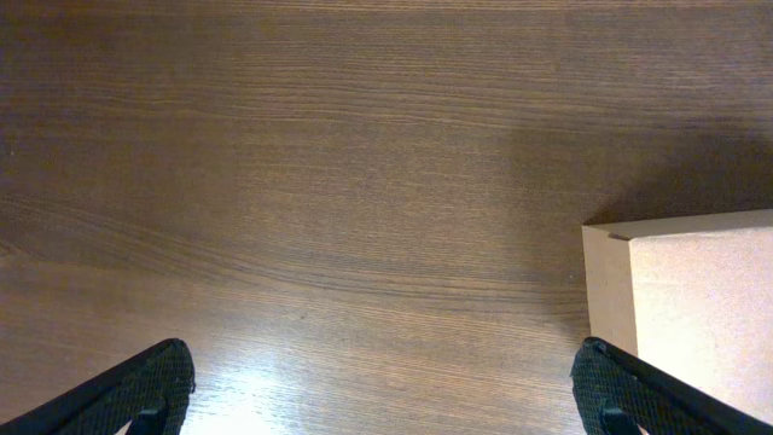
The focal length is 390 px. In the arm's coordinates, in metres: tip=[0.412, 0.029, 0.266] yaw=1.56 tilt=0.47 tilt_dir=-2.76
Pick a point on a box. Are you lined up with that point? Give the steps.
Box: at (680, 270)
Where the gripper would land: (443, 248)
Error right in the picture ≈ 0.149 m
Error up in the picture ≈ 0.002 m
Picture right, in the arm's axes = (cos(yaw), sin(yaw)) = (cos(1.56), sin(1.56)) = (0.011, 1.000)
Picture up, in the arm's axes = (-sin(yaw), cos(yaw)) = (-1.000, 0.011)
Move = error right × picture right + error up × picture up = 0.149 × (0.011, 1.000) + 0.002 × (-1.000, 0.011) = (0.000, 0.149) m
Target = tip + move = (0.412, 0.029) + (0.000, 0.149) = (0.412, 0.178) m
Length of the move = √(0.000² + 0.149²) = 0.149 m
Lined up (within 0.02 m)? 0.149 ≥ 0.02, so no
